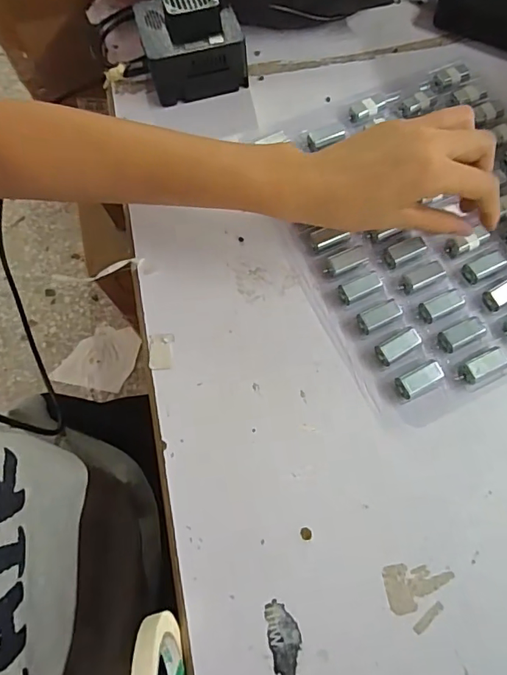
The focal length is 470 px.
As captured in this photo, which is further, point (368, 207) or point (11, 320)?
point (11, 320)

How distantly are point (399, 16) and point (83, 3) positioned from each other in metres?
0.299

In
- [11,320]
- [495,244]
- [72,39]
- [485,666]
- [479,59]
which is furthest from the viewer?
[11,320]

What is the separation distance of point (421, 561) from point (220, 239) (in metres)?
0.246

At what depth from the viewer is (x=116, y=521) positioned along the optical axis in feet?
1.295

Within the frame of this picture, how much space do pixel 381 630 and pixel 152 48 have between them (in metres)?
0.418

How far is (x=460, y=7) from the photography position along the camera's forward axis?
0.409 meters

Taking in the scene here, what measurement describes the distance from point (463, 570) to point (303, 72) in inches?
15.73

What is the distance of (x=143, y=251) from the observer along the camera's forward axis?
1.134 feet

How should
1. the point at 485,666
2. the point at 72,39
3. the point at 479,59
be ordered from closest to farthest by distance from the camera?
the point at 485,666, the point at 479,59, the point at 72,39

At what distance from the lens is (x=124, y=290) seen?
75.4 centimetres

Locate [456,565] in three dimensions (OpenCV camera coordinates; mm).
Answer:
(114, 127, 259)

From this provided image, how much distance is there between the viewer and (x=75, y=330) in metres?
1.156

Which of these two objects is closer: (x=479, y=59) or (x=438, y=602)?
(x=438, y=602)

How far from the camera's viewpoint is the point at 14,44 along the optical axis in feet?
1.575

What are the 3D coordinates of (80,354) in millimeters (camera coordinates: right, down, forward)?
(-394, 37, 1125)

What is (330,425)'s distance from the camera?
29.2 centimetres

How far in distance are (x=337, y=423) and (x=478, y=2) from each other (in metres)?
0.403

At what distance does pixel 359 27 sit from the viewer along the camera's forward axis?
42.6 centimetres

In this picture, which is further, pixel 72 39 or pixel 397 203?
pixel 72 39

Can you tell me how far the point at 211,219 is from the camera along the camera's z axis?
0.354m

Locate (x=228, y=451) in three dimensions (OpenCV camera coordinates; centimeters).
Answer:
(-1.4, 6.9, 29.3)

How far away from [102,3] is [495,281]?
43.4cm
